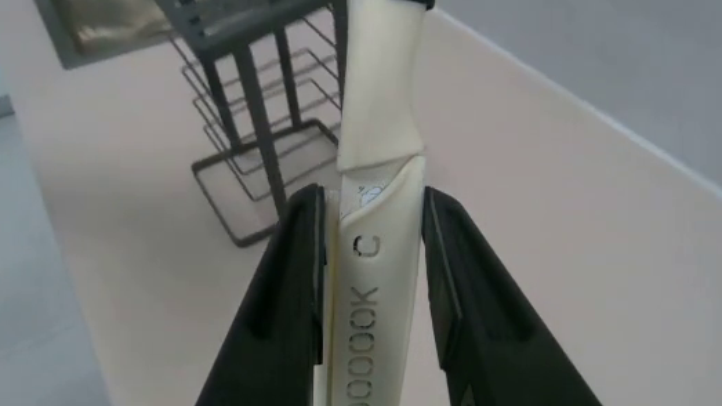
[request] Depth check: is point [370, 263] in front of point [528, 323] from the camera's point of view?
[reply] no
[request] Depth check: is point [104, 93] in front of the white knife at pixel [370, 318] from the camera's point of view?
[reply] no
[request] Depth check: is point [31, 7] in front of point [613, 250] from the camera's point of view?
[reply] no
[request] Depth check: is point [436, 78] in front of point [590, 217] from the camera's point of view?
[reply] no
